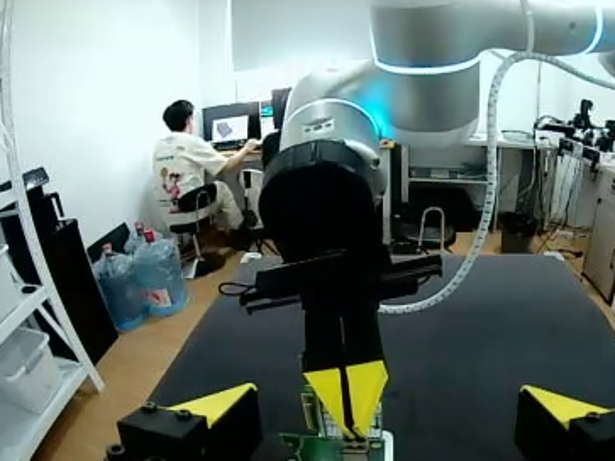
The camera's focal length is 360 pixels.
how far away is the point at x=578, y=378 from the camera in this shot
32.8 cm

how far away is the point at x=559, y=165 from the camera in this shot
221.3 cm

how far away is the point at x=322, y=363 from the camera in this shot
18.7 cm

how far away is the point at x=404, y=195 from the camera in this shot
266.8 cm

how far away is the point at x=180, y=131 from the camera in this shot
224.4 cm

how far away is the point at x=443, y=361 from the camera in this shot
41.9 cm

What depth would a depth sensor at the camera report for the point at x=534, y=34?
23.1 cm

